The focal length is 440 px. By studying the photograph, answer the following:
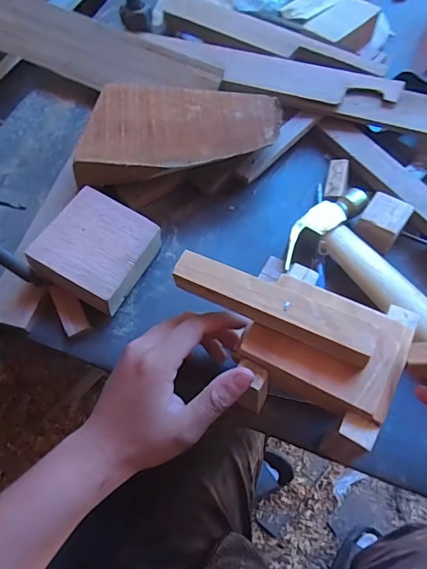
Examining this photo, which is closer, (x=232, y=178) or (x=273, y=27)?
(x=232, y=178)

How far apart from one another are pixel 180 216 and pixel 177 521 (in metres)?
0.321

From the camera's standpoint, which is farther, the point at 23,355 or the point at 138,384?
the point at 23,355

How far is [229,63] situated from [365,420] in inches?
15.75

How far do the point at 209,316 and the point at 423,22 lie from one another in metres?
0.549

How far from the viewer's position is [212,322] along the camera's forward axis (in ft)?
1.084

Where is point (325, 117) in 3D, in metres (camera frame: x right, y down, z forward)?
(0.124, -0.184, 0.483)

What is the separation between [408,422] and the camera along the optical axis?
358 mm

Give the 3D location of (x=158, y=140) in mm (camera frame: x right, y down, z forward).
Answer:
(-53, -139, 424)

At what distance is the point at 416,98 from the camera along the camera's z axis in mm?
463

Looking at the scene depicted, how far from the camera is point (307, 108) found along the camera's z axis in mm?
476

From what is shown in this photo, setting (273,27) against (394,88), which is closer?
(394,88)

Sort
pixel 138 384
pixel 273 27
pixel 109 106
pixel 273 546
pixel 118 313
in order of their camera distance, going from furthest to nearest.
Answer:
pixel 273 546, pixel 273 27, pixel 109 106, pixel 118 313, pixel 138 384

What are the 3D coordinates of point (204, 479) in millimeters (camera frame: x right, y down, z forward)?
(-10, 217, 486)

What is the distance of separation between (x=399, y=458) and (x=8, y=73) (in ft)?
2.082

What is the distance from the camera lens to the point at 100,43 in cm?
50.5

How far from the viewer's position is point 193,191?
1.514 ft

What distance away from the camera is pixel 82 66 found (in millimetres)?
522

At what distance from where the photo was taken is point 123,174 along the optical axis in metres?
0.418

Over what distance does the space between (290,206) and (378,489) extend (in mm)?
838

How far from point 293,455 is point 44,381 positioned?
61.6cm

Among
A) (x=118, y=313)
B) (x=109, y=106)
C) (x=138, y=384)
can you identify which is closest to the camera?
(x=138, y=384)

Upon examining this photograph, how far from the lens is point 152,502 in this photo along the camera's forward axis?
1.495 feet
